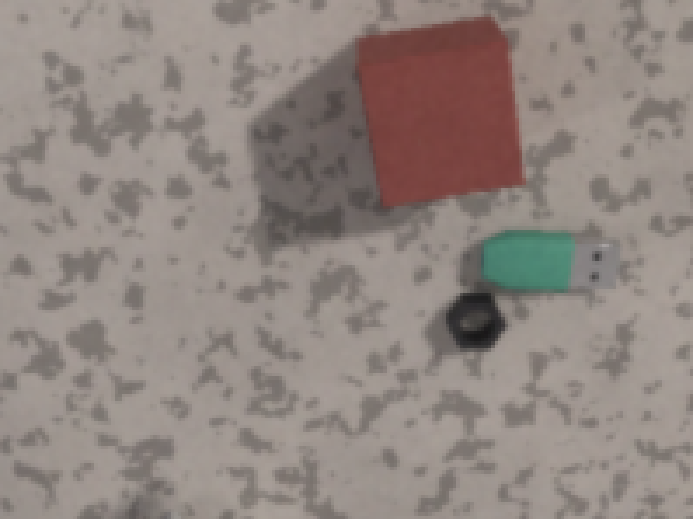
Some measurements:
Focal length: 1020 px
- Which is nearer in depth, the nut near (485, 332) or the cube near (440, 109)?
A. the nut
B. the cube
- B.
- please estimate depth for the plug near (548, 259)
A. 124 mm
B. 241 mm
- B.
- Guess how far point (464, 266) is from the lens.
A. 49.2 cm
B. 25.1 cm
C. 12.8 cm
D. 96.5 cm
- B.
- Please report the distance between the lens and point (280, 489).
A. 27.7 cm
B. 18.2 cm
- A.
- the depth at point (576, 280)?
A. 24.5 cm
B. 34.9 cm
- A.
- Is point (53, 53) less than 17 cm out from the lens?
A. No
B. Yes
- A.
